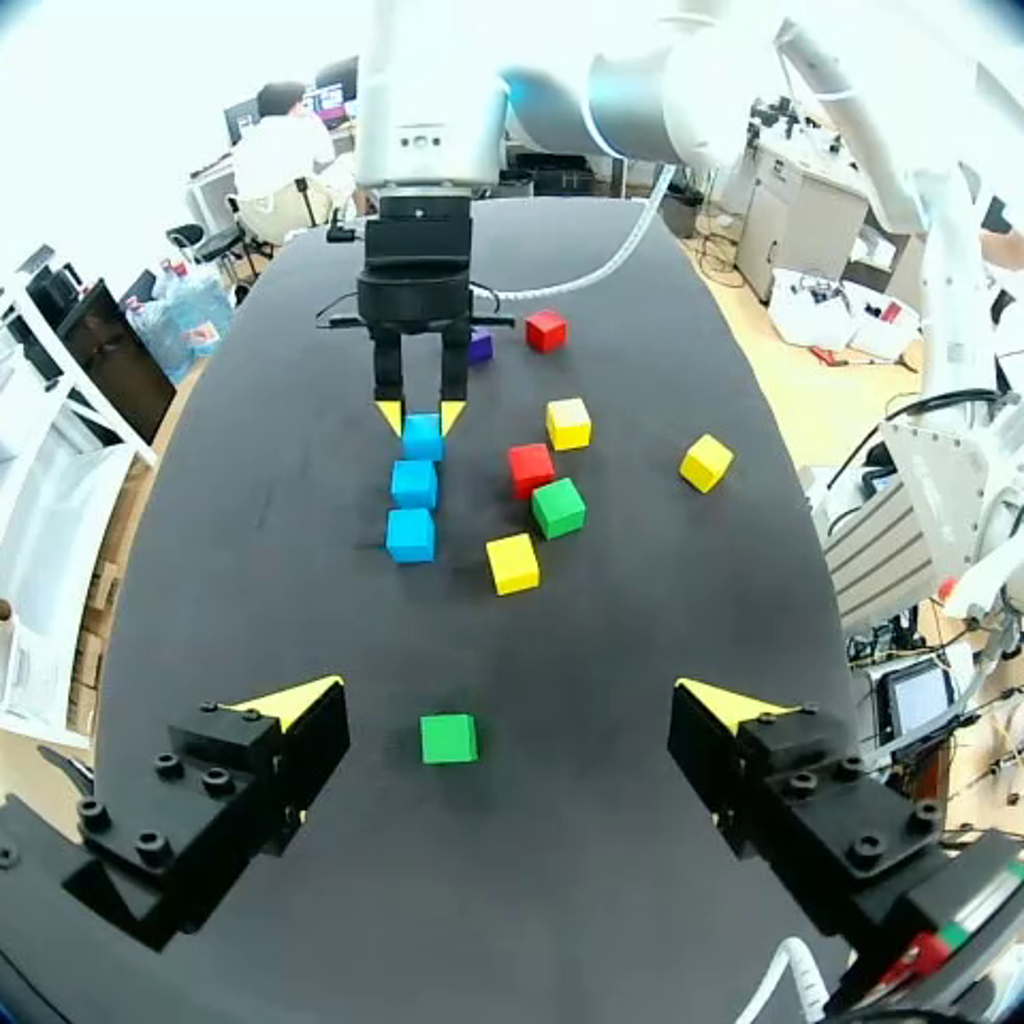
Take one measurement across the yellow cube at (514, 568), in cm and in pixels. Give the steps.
Actual size: about 3.6 cm
Endpoints: (507, 539), (520, 589)
Size in the image = sqrt((520 - 507)^2 + (589 - 539)^2) = 52 px
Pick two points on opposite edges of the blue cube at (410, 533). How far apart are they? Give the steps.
Actual size: about 4.0 cm
Endpoints: (410, 508), (410, 562)
Size in the image = 562 - 508 = 54 px
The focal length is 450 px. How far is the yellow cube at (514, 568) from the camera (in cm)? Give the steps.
Depth = focal length * actual size / size in the image = 450 * 3.6 / 52 = 31.2 cm
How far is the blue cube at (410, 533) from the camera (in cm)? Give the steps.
Depth = focal length * actual size / size in the image = 450 * 4.0 / 54 = 33.3 cm
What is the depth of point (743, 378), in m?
0.424
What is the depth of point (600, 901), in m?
0.217
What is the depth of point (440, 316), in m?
0.240
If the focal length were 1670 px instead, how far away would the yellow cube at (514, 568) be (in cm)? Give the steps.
Depth = focal length * actual size / size in the image = 1670 * 3.6 / 52 = 115.6 cm
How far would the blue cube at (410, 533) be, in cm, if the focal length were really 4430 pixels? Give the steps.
Depth = focal length * actual size / size in the image = 4430 * 4.0 / 54 = 328.1 cm
